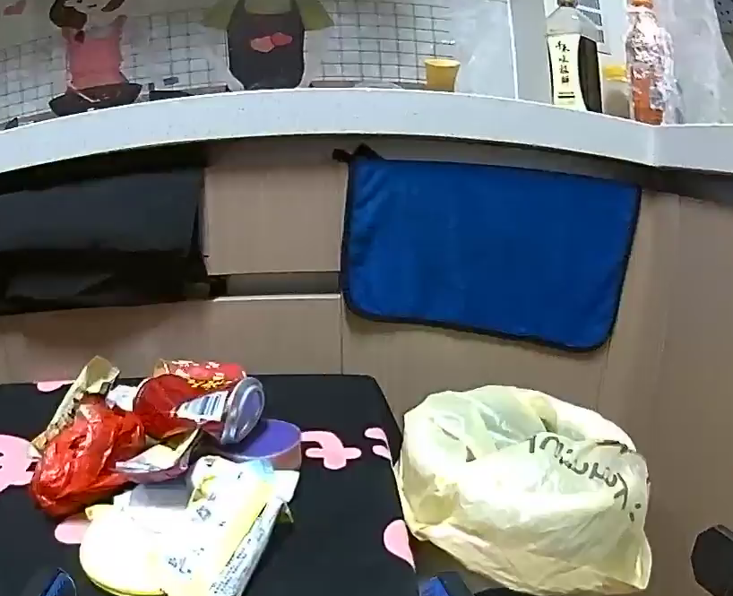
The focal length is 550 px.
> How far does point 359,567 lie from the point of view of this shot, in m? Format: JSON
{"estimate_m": 0.335}
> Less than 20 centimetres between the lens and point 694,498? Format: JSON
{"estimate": false}
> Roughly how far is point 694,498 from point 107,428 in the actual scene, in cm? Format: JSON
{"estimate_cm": 63.1}
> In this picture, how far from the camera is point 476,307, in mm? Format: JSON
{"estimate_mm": 667}
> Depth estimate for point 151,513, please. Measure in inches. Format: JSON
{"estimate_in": 13.1}
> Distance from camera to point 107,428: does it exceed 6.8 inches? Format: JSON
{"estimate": true}
